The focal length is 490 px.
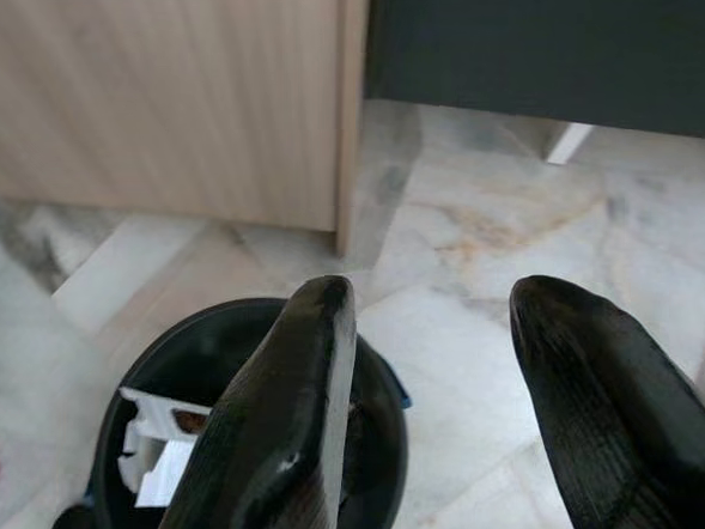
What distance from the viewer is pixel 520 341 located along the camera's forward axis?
0.315 ft

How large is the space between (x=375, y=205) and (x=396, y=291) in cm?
16.6

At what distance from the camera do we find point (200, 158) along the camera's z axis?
0.627m

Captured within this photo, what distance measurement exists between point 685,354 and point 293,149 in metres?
0.730

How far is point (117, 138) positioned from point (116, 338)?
33.0 cm

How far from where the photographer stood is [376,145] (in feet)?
3.029

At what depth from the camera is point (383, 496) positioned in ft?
1.586

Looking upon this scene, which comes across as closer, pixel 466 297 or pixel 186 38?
pixel 186 38

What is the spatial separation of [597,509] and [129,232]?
882mm

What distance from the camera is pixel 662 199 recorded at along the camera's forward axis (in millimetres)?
912

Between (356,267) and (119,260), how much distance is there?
1.298 ft

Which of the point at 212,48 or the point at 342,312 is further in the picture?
the point at 212,48

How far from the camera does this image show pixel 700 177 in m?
0.932

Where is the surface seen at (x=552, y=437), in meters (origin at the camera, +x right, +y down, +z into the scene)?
(0.034, 0.030, 0.084)

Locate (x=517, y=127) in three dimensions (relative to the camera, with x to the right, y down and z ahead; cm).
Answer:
(32.5, -27.1, 95.5)

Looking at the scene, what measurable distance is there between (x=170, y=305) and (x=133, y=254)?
116mm

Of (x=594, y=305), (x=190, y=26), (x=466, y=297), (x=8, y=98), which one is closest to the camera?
(x=594, y=305)

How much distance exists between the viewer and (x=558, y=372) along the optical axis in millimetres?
77

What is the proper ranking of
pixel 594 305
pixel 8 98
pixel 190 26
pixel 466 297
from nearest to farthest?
pixel 594 305
pixel 190 26
pixel 8 98
pixel 466 297

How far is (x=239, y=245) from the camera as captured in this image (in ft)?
2.751

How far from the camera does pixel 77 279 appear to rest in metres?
0.807

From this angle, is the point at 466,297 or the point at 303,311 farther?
the point at 466,297

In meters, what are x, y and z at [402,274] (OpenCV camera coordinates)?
(0.085, 0.017, 0.833)
